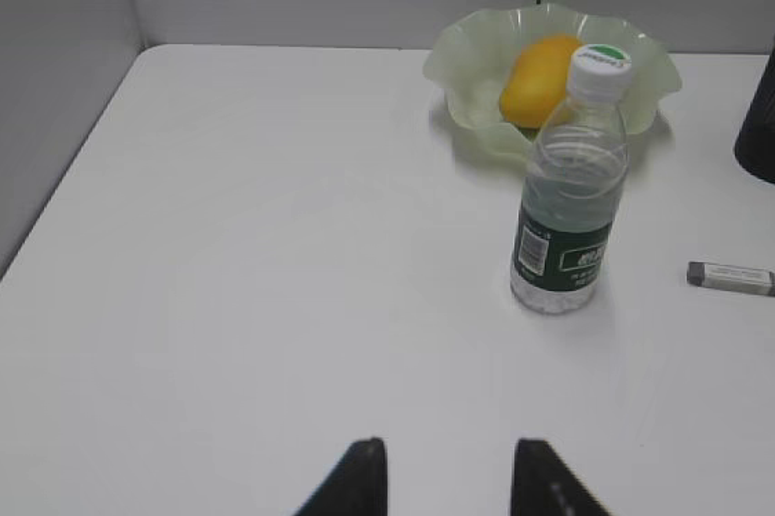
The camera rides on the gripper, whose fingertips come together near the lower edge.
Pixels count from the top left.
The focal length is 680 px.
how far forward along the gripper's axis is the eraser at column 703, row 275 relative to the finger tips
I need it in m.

About 0.349 m, forward only.

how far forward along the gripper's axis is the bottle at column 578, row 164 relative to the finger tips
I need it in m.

About 0.279 m, forward only.

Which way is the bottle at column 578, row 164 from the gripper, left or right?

Right.

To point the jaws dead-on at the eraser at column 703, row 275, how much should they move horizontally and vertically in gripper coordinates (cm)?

Shift 18.2 cm right and 7.2 cm down.

